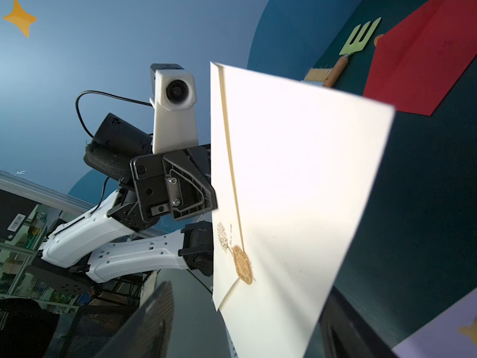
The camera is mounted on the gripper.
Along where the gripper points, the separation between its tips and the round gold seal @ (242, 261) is 0.04 meters.
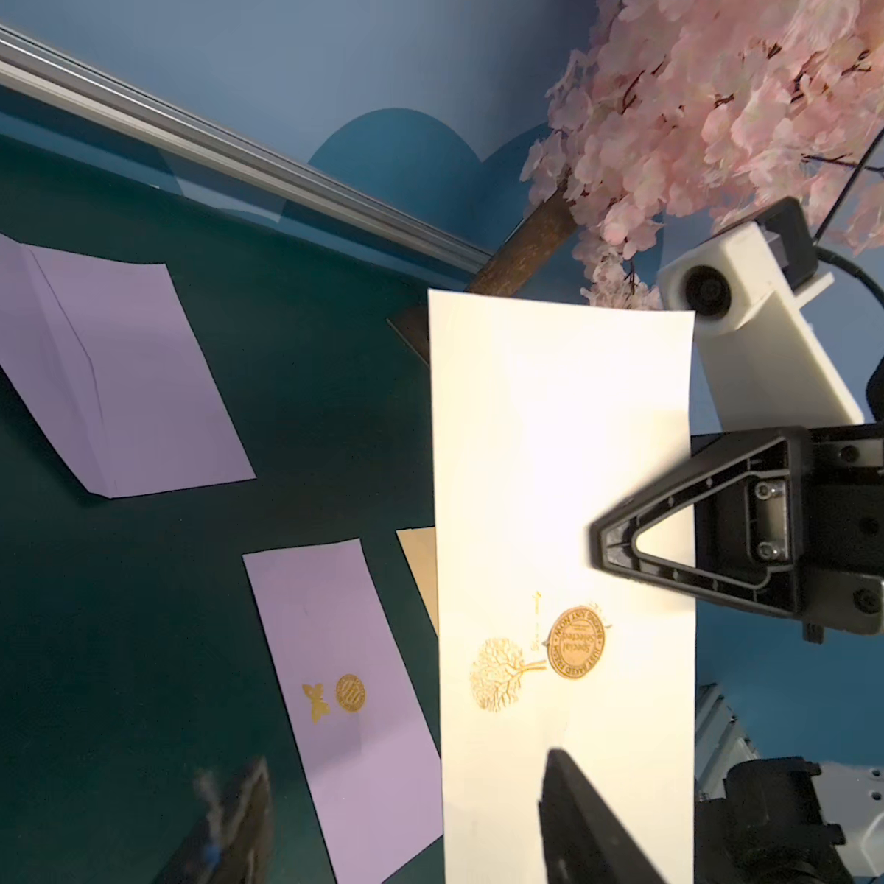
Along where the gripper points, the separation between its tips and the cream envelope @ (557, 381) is 0.10 meters.
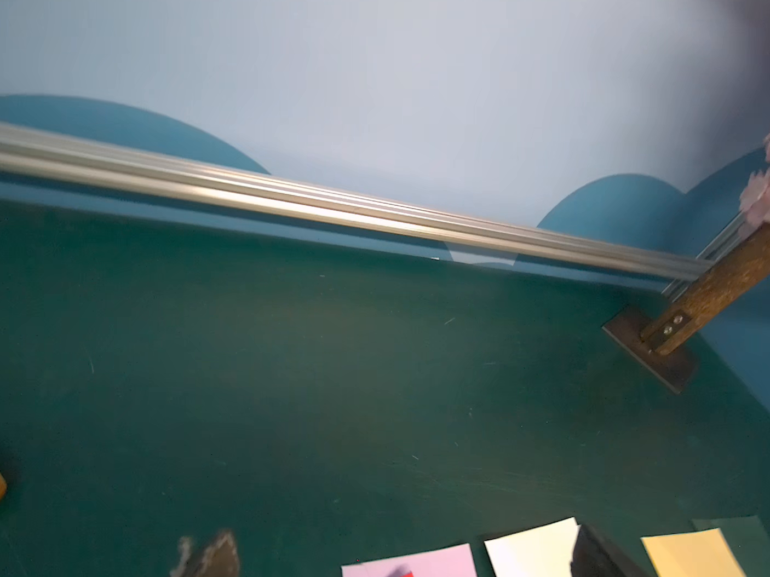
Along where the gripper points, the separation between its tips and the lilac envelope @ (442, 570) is 0.12 meters.
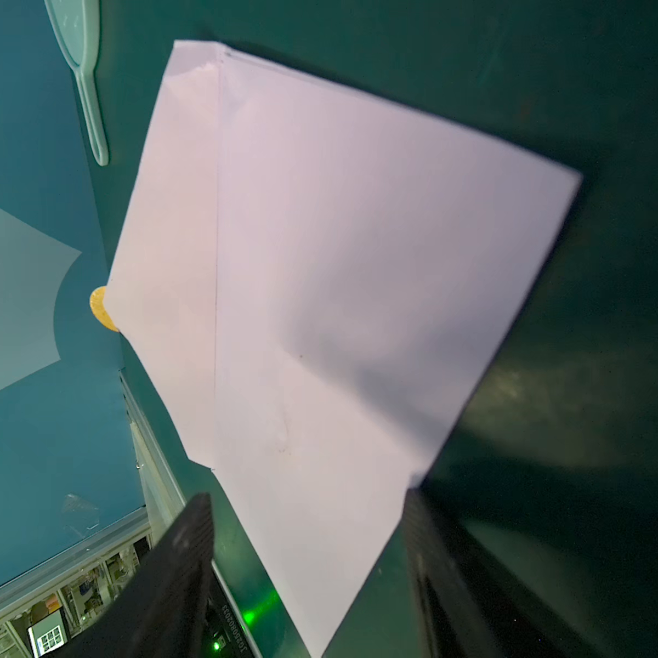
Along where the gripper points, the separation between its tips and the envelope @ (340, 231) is 0.03 meters.
